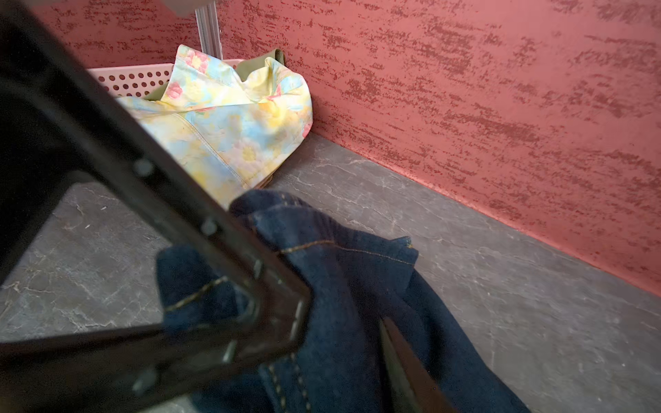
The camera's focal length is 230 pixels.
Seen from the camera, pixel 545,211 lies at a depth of 365 millimetres.
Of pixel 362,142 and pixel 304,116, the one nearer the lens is pixel 304,116.
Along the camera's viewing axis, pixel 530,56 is 295 millimetres out.
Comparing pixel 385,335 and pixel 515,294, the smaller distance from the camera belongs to pixel 385,335.
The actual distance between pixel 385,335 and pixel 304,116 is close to 362 millimetres.
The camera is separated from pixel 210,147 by 306 millimetres.
